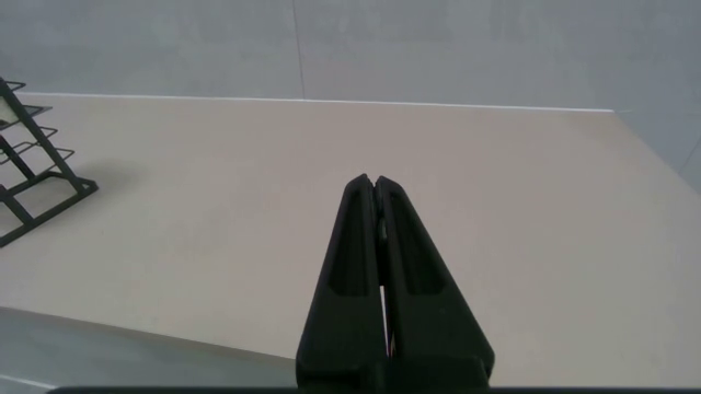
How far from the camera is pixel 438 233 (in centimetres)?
42.4

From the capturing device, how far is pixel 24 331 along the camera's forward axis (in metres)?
0.383

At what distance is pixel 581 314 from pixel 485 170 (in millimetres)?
241

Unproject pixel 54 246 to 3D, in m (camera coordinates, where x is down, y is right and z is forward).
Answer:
(0.060, -0.365, 0.443)

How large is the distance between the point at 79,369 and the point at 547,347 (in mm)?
491

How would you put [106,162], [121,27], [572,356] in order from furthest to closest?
[121,27] → [106,162] → [572,356]

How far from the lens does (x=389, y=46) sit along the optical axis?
2.370 feet

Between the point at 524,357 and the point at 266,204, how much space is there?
0.341 metres

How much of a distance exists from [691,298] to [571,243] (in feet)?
0.361

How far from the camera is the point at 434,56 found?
0.718 metres

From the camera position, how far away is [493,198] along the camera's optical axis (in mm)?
470

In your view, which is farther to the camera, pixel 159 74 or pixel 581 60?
pixel 159 74

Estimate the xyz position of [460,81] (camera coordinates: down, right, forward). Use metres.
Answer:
(-0.244, 0.236, 0.739)

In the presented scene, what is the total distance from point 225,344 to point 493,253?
11.58 inches

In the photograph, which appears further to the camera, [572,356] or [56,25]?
[56,25]

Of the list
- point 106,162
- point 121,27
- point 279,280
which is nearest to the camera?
point 279,280

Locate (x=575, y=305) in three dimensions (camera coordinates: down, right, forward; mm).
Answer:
(104, 221, 342)

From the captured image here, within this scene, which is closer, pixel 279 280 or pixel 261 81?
pixel 279 280

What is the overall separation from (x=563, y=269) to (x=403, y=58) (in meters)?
0.523

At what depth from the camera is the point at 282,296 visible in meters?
0.367

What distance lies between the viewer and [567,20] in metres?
0.636

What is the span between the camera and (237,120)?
0.683 metres

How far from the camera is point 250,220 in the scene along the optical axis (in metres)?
0.458
